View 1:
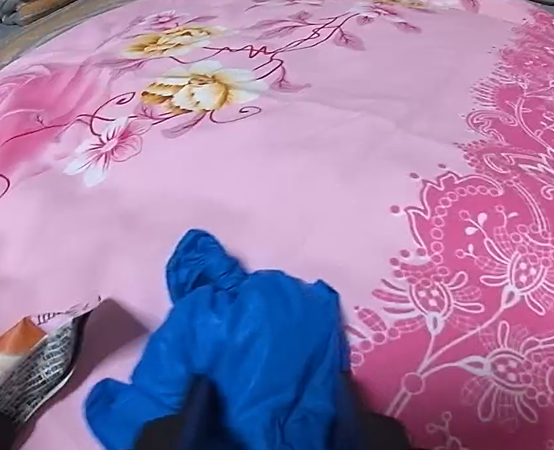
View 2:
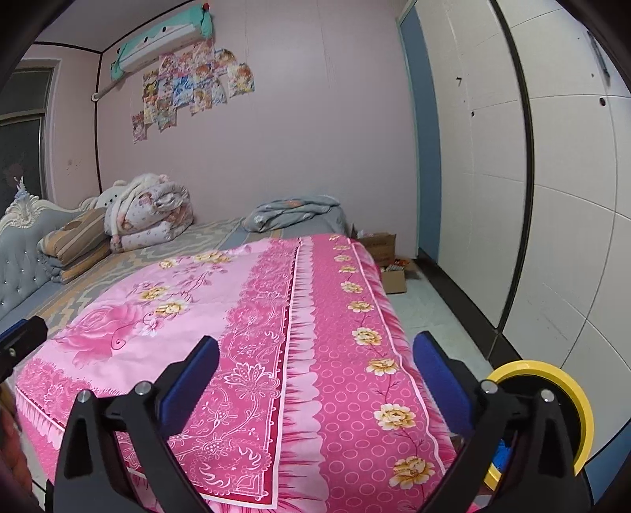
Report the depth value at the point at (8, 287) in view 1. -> 175 millimetres
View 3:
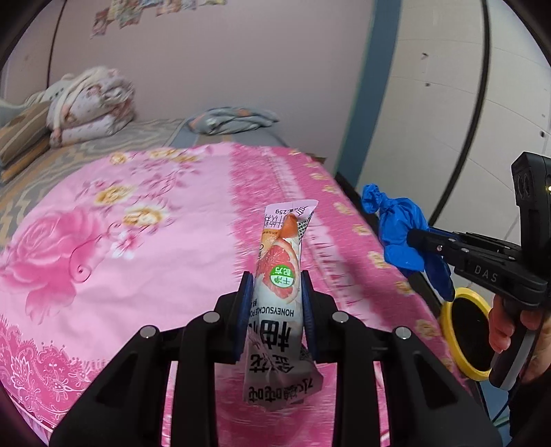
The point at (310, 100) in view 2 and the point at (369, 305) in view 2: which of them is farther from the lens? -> the point at (310, 100) in view 2
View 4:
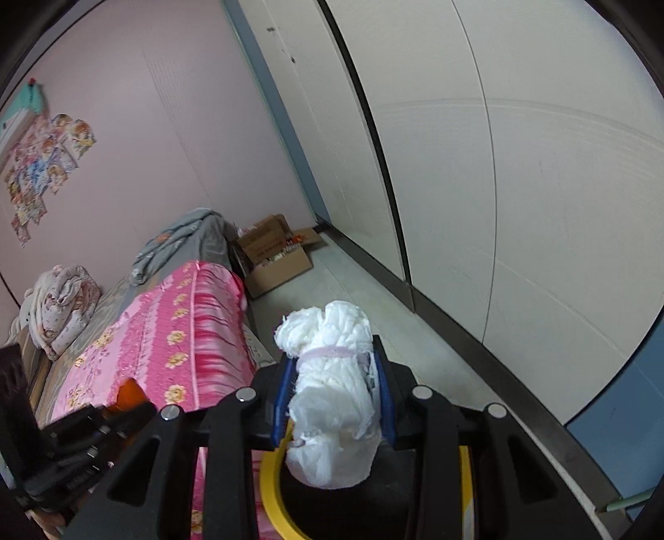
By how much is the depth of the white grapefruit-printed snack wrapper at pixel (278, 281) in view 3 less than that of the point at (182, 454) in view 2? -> 75 millimetres
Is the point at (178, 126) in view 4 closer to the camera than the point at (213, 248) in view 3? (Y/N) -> N
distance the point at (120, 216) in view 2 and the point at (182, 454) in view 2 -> 1667 millimetres
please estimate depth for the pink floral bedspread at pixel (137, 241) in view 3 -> 304 millimetres
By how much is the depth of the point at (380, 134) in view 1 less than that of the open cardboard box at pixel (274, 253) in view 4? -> 1384 millimetres
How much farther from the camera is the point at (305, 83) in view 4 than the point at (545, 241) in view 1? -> 593 millimetres
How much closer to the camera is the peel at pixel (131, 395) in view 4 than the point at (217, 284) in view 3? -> 138 millimetres
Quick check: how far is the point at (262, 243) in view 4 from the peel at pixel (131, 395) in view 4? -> 1459 millimetres
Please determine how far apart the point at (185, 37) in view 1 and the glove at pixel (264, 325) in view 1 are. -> 360 millimetres
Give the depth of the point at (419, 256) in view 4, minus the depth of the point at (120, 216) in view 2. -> -445 millimetres
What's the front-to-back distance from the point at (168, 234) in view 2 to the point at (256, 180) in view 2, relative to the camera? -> 310 millimetres
